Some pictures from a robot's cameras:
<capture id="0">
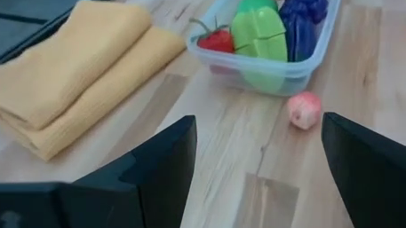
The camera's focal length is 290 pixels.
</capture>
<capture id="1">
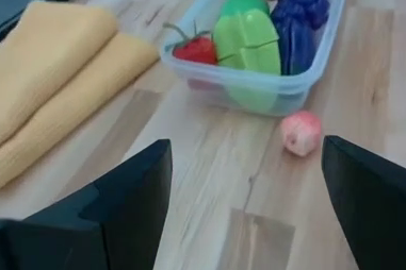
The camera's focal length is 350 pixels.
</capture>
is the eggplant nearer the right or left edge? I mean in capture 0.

Right.

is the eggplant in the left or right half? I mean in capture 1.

Right.

